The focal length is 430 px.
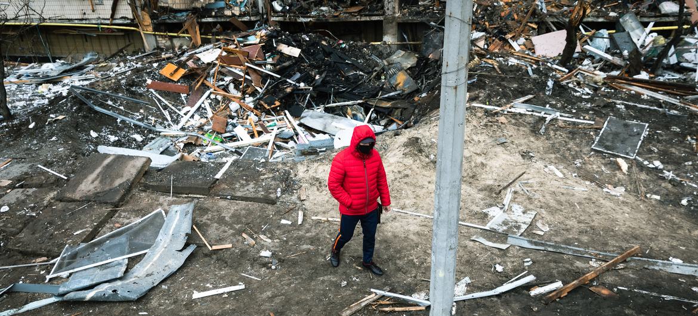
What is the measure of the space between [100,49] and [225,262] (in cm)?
1534

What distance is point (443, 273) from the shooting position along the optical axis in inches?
121

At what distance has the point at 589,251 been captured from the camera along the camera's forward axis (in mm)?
5160

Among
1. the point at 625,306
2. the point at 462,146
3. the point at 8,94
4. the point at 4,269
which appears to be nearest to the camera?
the point at 462,146

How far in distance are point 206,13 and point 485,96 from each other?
11121 mm

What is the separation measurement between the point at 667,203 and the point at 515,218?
2465mm

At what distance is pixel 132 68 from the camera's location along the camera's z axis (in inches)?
494

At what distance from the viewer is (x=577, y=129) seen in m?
8.00

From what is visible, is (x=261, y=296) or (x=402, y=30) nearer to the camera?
(x=261, y=296)

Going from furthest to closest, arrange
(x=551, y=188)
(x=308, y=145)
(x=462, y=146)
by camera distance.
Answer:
1. (x=308, y=145)
2. (x=551, y=188)
3. (x=462, y=146)

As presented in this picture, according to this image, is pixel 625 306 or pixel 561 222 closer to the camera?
pixel 625 306

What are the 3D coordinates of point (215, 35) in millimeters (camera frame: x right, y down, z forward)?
(-4725, -4345, 15094)

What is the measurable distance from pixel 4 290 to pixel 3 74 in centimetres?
592

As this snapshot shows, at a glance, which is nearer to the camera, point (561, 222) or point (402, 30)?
point (561, 222)

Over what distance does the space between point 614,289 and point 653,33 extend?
32.3 feet

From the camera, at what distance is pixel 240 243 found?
5.72 metres

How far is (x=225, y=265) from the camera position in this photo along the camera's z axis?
209 inches

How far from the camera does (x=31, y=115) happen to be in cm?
934

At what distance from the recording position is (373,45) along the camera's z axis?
12.8m

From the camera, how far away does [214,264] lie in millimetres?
5336

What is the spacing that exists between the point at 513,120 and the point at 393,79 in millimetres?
3974

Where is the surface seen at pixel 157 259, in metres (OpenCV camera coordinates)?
(-2.34, 1.24, 5.21)

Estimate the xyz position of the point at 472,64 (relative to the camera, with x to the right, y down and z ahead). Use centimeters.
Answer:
(317, -240, 1089)
